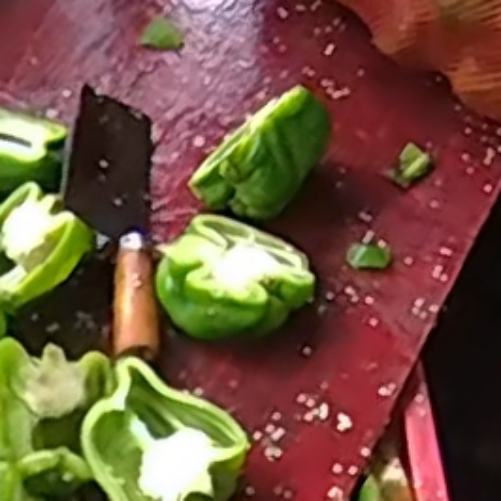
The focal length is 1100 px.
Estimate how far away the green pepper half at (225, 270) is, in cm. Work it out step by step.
Endpoints: (155, 280), (316, 280)
Real size ≈ 10.4 cm
Size in pixels = 316 - 155 = 161 px
Depth = focal length · real size / size in pixels = 1100 · 10.4 / 161 = 71.1 cm
